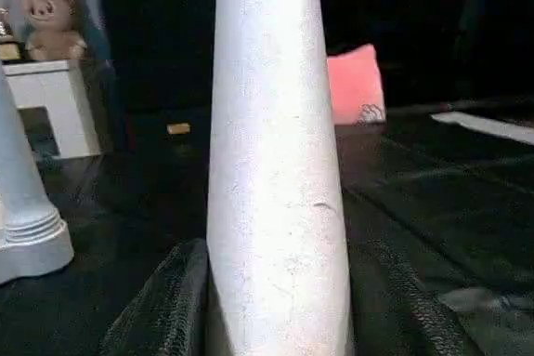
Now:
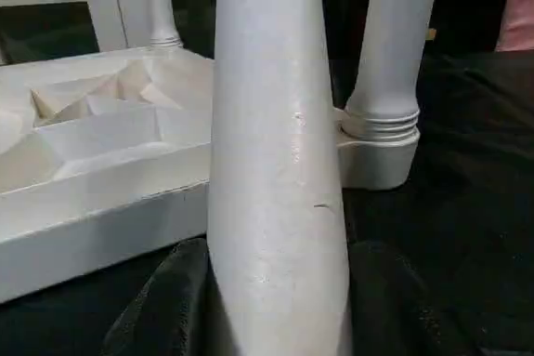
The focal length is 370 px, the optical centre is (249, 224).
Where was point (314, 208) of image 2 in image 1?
moved
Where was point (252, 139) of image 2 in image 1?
moved
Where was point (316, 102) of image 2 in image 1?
moved
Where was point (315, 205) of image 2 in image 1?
moved
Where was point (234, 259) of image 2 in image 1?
moved
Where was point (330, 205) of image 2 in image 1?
moved
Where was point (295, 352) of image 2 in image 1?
moved
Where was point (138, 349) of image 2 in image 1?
on the gripper
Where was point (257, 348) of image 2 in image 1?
moved
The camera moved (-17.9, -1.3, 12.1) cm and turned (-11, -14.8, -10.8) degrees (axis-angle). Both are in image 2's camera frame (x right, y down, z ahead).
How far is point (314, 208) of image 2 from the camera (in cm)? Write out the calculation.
Match in image 1: it moved, so can't triangulate
Depth by eye ≈ 9.6 cm
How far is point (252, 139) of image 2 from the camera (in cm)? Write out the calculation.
Match in image 1: it moved, so can't triangulate
Depth by eye ≈ 10.2 cm
